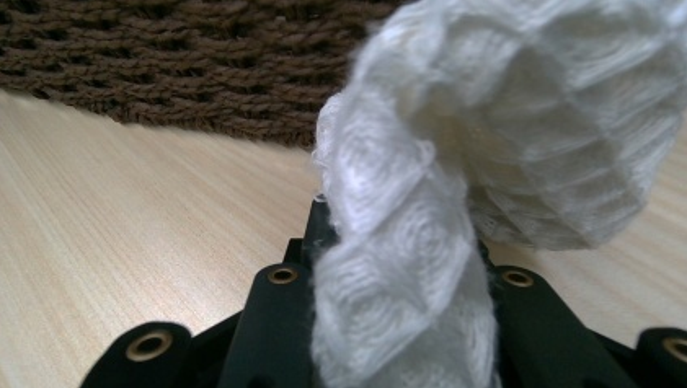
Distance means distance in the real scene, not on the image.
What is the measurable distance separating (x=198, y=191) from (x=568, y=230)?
132mm

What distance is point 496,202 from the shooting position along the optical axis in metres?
0.072

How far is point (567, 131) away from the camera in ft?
0.192

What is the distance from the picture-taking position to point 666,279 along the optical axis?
110mm

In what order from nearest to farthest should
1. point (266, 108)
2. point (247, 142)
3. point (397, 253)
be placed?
point (397, 253), point (266, 108), point (247, 142)

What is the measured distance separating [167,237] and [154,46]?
7.1 centimetres

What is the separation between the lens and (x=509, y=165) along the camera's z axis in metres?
0.064

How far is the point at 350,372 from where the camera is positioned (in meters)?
0.056

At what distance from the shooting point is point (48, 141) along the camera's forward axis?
175 mm

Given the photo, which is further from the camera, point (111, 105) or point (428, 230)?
point (111, 105)

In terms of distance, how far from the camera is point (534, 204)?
70mm

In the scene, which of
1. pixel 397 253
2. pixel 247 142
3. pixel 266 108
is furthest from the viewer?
pixel 247 142

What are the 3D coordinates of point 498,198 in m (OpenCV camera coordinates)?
(0.031, 0.001, 0.071)

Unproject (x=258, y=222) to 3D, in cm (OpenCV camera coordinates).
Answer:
(-3.3, 1.1, 13.8)

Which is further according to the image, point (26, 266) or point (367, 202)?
point (26, 266)

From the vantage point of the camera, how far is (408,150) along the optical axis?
6.2cm

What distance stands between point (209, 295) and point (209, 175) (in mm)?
53

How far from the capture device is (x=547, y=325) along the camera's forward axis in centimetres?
6.4

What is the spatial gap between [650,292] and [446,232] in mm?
95

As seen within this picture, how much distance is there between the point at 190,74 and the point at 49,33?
5.7 cm

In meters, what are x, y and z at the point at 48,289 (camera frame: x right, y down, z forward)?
(-0.114, 0.037, 0.136)

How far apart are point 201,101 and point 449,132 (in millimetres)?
114

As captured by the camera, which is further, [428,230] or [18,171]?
[18,171]
